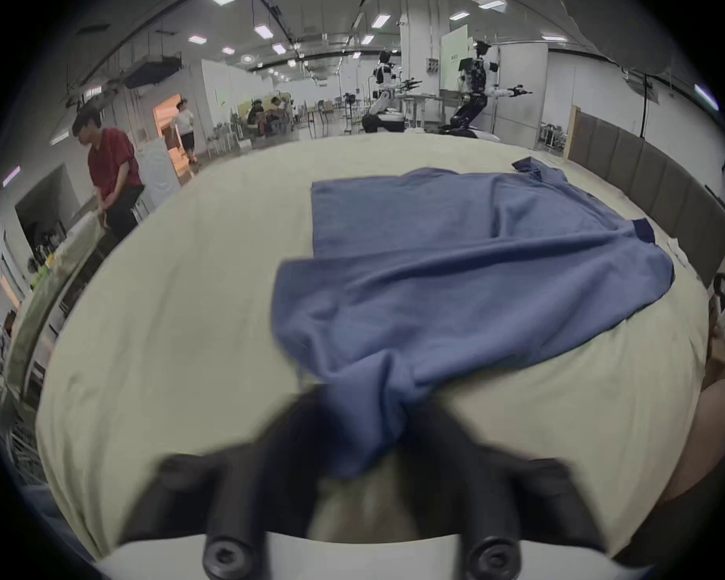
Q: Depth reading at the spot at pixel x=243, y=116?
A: roughly 4492 millimetres
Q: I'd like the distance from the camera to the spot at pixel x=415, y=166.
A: roughly 378 millimetres
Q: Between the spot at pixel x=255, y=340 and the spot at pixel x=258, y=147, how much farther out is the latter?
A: roughly 3848 millimetres
